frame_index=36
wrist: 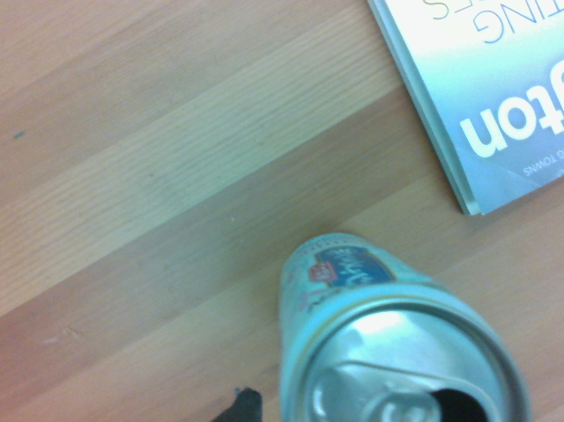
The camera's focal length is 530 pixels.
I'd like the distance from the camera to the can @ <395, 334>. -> Roughly 11.7 cm.
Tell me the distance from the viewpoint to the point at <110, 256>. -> It's 25.8 cm away.
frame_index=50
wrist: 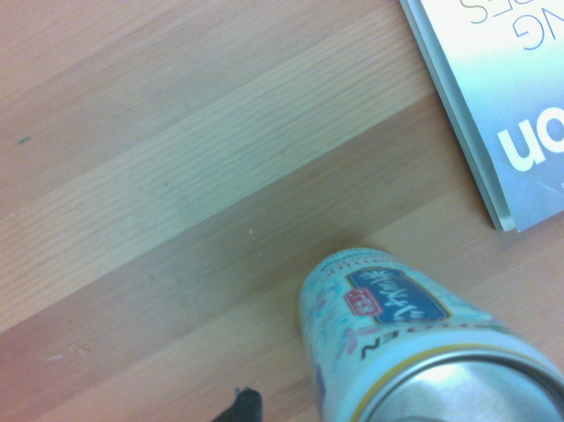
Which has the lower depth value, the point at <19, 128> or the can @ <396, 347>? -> Looks like the can @ <396, 347>.
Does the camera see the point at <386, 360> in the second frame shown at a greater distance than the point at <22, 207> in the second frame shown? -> no
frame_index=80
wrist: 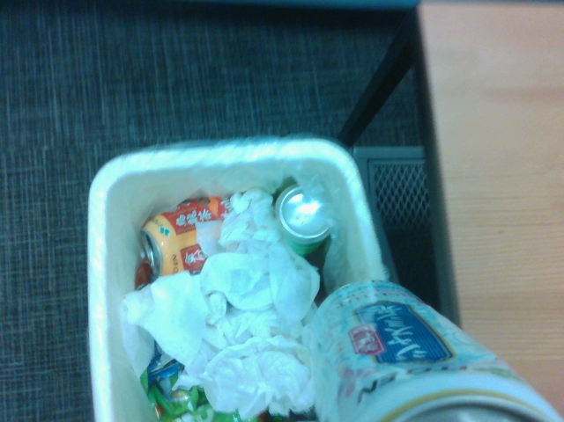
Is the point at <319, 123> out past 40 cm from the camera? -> yes
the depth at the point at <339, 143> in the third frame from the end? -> The point at <339, 143> in the third frame from the end sits about 25.8 cm away.
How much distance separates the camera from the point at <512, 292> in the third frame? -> Somewhere near 34.2 cm.
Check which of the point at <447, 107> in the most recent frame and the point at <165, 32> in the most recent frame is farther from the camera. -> Looks like the point at <165, 32> in the most recent frame.
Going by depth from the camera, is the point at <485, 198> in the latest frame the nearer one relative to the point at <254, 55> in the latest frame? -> yes
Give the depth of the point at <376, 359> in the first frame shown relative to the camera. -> Approximately 11.5 cm.
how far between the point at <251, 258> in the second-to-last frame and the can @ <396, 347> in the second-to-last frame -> Close to 13.8 cm.
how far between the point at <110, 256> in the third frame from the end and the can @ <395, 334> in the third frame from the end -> Somewhere around 17.7 cm.
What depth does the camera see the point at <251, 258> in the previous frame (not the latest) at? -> I'd estimate 24.5 cm.
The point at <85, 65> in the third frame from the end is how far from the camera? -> The depth is 25.4 cm.
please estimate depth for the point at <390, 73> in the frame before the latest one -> I'd say 24.2 cm.
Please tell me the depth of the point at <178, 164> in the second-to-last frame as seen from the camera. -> It's 24.1 cm away.
